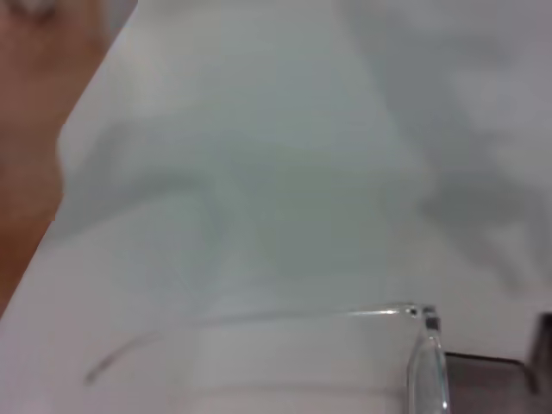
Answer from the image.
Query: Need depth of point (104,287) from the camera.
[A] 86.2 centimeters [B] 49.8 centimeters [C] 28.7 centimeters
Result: C
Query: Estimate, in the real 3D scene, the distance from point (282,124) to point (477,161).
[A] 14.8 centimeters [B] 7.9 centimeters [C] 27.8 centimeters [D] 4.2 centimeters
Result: A
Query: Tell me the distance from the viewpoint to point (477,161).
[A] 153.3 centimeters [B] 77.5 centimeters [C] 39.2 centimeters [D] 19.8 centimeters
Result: C
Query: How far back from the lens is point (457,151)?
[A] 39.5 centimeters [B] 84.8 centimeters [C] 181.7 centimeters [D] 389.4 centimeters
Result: A
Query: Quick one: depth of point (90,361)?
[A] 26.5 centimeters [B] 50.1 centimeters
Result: A
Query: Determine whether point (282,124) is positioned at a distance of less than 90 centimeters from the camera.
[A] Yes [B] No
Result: A
